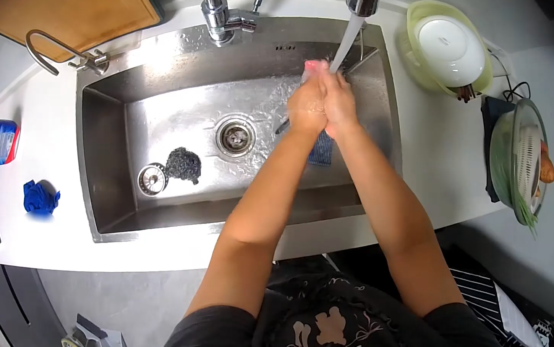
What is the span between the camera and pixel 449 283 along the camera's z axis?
20.9 cm

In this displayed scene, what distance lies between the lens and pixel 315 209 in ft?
2.022

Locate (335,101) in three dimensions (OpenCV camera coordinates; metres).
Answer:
(0.085, -0.108, 0.328)

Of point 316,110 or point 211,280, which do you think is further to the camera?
point 316,110

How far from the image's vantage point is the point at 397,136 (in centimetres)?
48.2

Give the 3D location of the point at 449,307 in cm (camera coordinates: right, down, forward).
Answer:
(19.7, 14.2, 17.7)

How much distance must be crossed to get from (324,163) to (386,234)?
408 mm

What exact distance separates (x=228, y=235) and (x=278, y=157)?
0.129 m

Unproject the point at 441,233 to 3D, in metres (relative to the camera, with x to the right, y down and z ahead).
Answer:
(0.712, 0.236, 0.803)

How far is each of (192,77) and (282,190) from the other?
0.448 metres

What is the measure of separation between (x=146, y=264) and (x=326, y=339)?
0.451 m

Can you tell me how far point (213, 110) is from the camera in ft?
2.091

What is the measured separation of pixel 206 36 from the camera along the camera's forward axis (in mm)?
415

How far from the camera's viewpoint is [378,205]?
310 mm

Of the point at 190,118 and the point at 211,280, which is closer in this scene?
the point at 211,280

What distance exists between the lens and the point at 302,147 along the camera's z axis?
337 millimetres

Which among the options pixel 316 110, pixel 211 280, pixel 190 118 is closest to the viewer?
pixel 211 280

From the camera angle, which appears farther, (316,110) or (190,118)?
(190,118)

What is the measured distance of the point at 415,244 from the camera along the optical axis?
10.03 inches

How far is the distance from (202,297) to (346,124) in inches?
11.69

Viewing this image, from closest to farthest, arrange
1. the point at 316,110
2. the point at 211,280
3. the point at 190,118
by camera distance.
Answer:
the point at 211,280, the point at 316,110, the point at 190,118

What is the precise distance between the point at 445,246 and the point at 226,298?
972mm

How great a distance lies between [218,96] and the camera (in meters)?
0.634
